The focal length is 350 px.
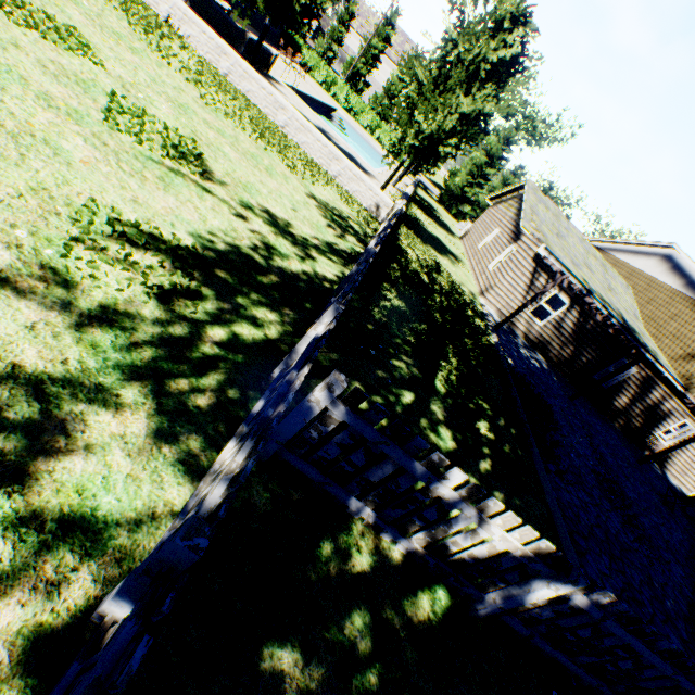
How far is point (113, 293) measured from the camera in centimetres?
346

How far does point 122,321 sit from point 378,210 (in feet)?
38.0

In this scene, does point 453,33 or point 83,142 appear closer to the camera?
point 83,142

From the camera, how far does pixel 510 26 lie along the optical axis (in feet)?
36.0

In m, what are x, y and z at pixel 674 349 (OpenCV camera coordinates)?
(17.33, 0.09, 18.39)

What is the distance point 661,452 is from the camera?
1540cm

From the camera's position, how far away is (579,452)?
35.2 ft

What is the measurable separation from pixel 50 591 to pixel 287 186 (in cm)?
906

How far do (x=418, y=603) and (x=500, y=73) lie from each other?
15472 millimetres

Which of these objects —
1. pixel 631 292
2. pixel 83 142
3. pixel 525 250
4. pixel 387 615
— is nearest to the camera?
pixel 387 615

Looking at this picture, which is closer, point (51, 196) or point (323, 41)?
point (51, 196)

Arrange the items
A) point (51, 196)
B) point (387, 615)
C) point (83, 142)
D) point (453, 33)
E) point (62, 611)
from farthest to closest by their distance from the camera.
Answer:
point (453, 33) > point (83, 142) > point (51, 196) > point (387, 615) > point (62, 611)

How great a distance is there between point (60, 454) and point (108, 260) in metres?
2.14

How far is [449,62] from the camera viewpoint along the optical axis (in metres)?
11.8

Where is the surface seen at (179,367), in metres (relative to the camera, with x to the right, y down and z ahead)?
(-1.65, 0.20, 3.41)

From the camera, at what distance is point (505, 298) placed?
1678cm

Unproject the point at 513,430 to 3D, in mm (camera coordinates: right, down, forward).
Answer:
(3920, 1967, 8227)

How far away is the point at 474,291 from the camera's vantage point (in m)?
17.2

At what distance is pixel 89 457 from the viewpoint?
245 centimetres

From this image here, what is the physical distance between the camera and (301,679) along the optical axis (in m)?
2.42

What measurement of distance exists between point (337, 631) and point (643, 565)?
9.16m

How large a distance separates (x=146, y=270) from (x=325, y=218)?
20.5ft
